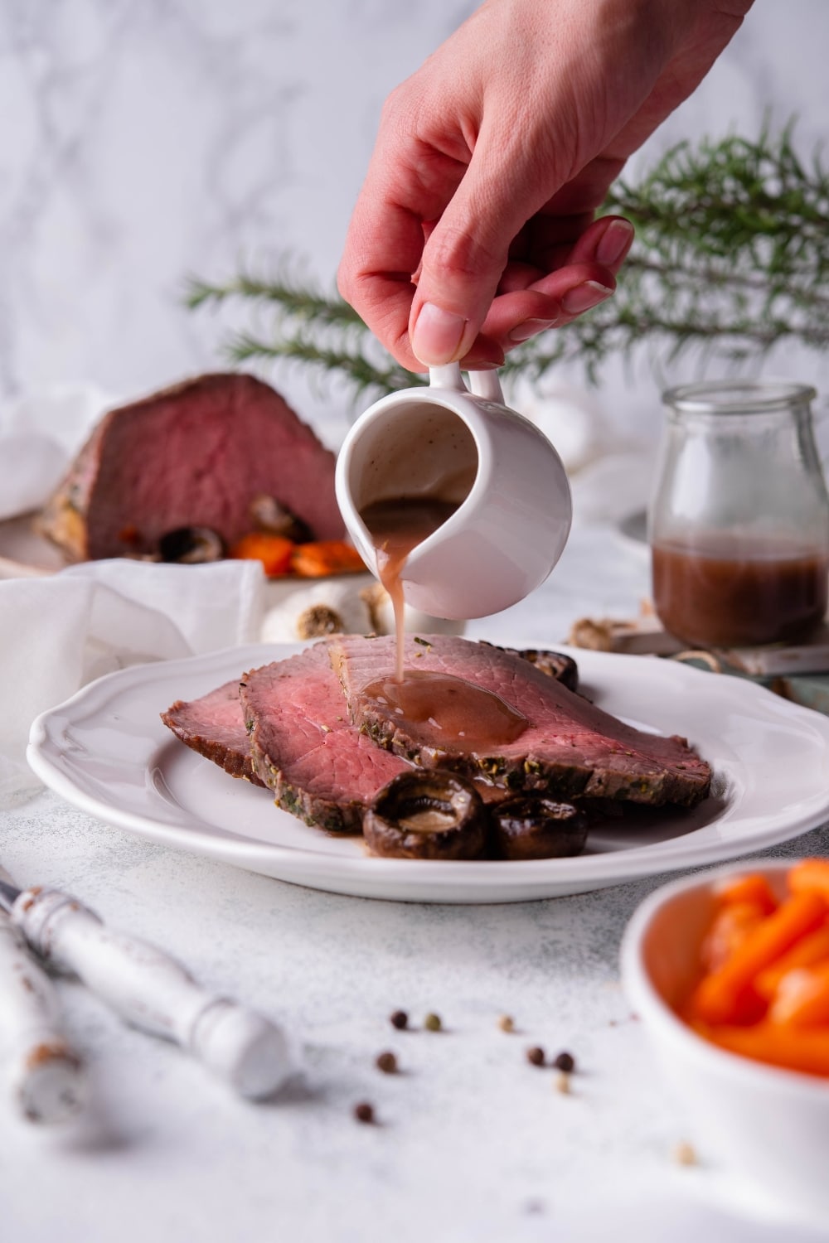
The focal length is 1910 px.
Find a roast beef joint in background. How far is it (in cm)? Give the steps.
Pixel: (194, 472)
Edge pixels: (47, 502), (328, 450)
Size in pixels = sqrt((328 - 47)^2 + (502 - 450)^2) = 286 px
Physical size ≈ 13.3 cm
Depth = focal length * physical size / size in pixels = 1910 * 13.3 / 286 = 88.8 cm
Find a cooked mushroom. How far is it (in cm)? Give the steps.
Pixel: (426, 818)
Edge pixels: (363, 818), (486, 818)
Size in pixels = 486 - 363 = 123 px
Physical size ≈ 3.4 cm
Depth = focal length * physical size / size in pixels = 1910 * 3.4 / 123 = 52.8 cm
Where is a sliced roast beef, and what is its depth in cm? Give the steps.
Pixel: (545, 740)
Edge pixels: (336, 665), (705, 788)
Size in pixels = sqrt((705 - 336)^2 + (788 - 665)^2) = 389 px
Physical size ≈ 11.7 cm
Depth = focal length * physical size / size in pixels = 1910 * 11.7 / 389 = 57.4 cm
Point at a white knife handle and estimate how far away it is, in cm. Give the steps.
Pixel: (156, 991)
Edge pixels: (16, 902), (285, 1078)
Size in pixels = sqrt((285 - 16)^2 + (1078 - 902)^2) = 321 px
Physical size ≈ 7.8 cm
Depth = focal length * physical size / size in pixels = 1910 * 7.8 / 321 = 46.4 cm
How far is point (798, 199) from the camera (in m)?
0.796
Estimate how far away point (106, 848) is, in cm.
57.9
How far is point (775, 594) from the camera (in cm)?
71.6
